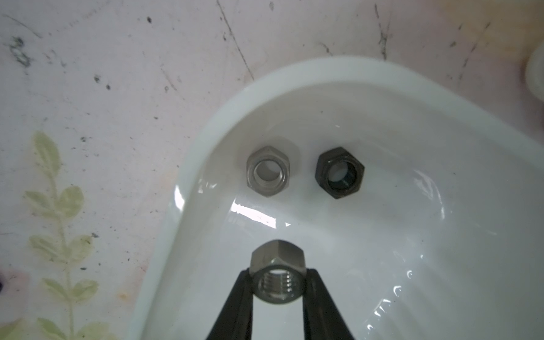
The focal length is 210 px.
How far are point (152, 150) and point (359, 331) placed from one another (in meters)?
0.195

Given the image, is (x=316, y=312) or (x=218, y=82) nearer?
(x=316, y=312)

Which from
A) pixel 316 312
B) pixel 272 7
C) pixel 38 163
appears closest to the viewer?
pixel 316 312

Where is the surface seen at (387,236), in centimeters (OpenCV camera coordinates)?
(7.8, 4.1, 13.8)

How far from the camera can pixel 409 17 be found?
10.4cm

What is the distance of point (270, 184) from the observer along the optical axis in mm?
121

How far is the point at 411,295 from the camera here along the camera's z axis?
0.153 meters

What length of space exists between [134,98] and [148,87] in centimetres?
1.0

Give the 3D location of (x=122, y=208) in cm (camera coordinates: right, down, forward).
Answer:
(-9.5, 2.3, 13.4)

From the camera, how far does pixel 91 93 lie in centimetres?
11.4

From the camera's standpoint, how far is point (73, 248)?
0.142 meters

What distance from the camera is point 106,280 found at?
5.91 inches

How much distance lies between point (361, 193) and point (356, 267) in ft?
0.172

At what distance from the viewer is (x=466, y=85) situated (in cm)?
11.3

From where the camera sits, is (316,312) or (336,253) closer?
(316,312)

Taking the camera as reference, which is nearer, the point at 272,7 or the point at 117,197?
the point at 272,7

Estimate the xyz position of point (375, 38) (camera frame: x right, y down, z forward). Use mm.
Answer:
(55, -64, 106)

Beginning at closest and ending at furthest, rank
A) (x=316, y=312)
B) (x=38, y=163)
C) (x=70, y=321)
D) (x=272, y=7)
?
(x=316, y=312)
(x=272, y=7)
(x=38, y=163)
(x=70, y=321)

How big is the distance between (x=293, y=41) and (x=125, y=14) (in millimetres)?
85

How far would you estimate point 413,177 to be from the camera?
0.417 ft

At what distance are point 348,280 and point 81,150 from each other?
0.618ft

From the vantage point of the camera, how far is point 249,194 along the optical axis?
0.423 feet

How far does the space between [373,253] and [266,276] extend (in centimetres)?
9.1
